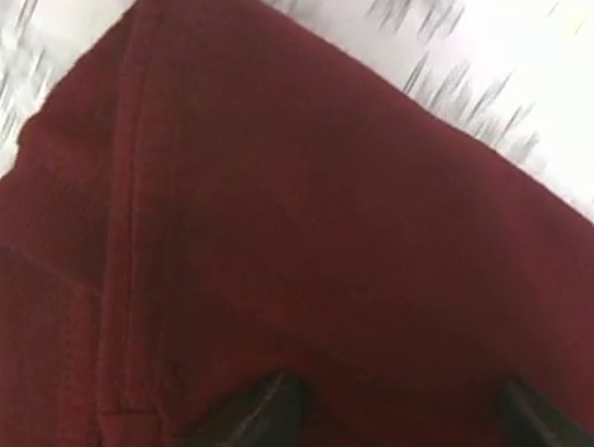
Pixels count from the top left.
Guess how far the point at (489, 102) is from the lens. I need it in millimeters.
Relative to the camera, the point at (489, 102) sits at a depth of 137 mm.
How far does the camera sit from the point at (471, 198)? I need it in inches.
The point at (471, 198) appears at a camera distance of 5.2 in.
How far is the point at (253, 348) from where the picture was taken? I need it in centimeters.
The range from the camera to the point at (253, 348) is 14.2 cm.
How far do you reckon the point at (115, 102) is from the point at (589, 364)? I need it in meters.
Measured in 3D, the distance from the point at (115, 102) to the point at (589, 364) is 0.103 m.
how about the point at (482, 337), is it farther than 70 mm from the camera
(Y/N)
Y
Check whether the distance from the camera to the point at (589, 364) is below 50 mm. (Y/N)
N
